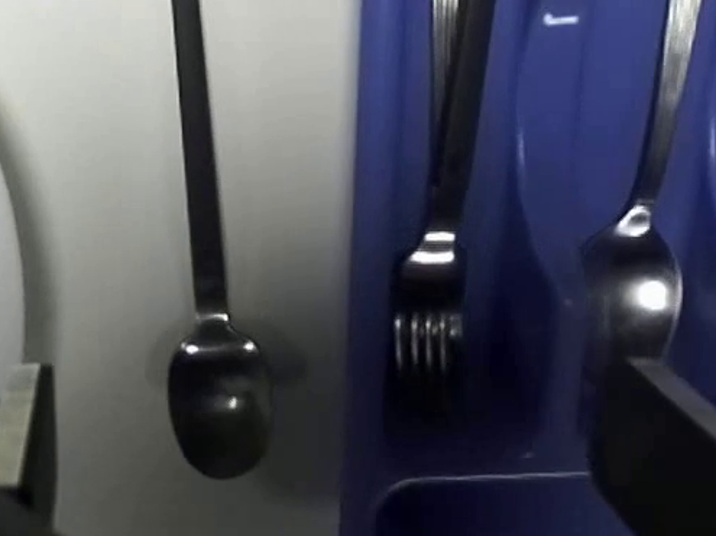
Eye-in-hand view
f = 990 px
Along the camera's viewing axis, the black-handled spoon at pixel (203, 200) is 35.4 centimeters out.
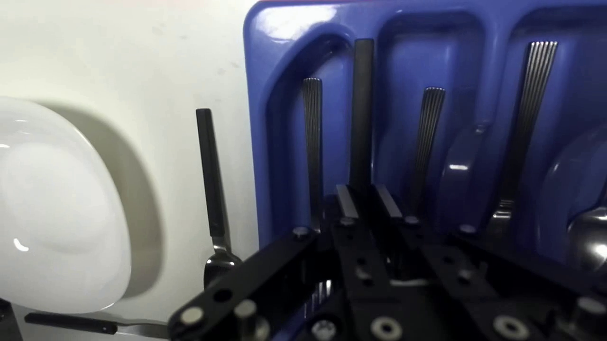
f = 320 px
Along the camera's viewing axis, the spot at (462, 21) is 18.5 centimeters out.
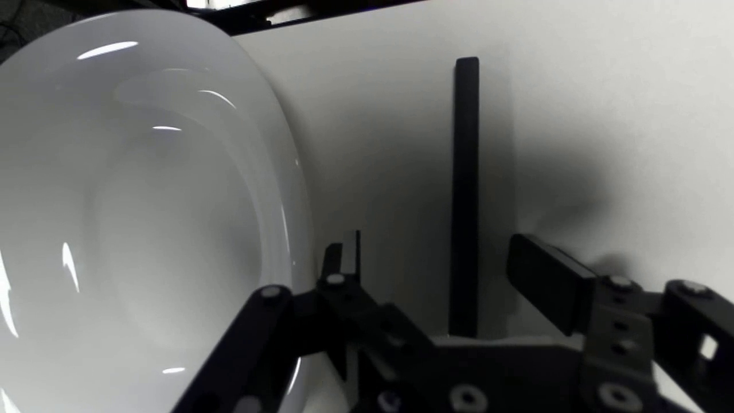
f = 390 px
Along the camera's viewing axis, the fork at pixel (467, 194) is 16.7 centimeters out.
